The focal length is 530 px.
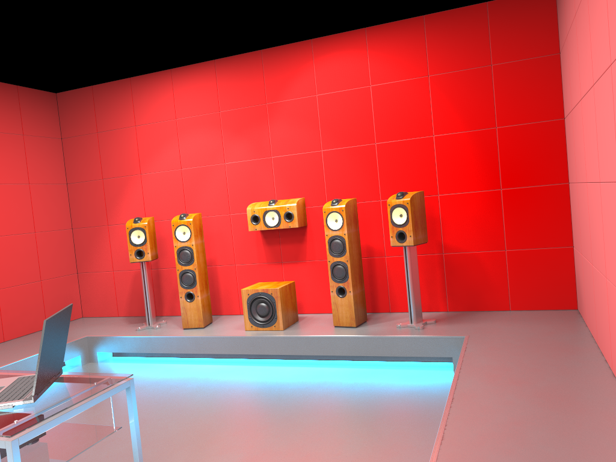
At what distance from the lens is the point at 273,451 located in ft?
9.25

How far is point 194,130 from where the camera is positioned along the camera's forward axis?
5289mm

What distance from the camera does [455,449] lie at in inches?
84.1

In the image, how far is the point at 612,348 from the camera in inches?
109

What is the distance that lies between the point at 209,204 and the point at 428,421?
313 centimetres

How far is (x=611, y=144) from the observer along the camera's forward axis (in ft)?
7.82

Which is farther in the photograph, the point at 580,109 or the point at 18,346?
the point at 18,346

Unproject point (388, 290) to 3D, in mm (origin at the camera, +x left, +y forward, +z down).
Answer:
(-717, 4729, 531)

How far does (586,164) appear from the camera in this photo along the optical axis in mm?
3189

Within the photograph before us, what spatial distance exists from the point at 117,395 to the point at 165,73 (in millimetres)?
3129

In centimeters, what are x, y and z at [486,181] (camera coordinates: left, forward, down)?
(-146, 437, -40)

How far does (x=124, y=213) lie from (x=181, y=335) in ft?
5.76

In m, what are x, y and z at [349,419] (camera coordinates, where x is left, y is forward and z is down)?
(-0.24, 3.14, 1.11)

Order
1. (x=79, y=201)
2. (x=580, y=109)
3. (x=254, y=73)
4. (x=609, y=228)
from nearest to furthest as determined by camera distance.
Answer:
(x=609, y=228)
(x=580, y=109)
(x=254, y=73)
(x=79, y=201)

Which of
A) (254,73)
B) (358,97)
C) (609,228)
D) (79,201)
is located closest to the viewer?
(609,228)

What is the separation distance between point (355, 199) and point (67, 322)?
8.99 ft

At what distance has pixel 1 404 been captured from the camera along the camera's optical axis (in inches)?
71.1

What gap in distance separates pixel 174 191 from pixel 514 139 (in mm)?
3240

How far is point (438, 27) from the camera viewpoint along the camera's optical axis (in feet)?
14.4

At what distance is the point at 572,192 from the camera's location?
156 inches

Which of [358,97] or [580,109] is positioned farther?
[358,97]

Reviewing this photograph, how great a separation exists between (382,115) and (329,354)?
81.6 inches

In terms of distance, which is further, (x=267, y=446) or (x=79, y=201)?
(x=79, y=201)
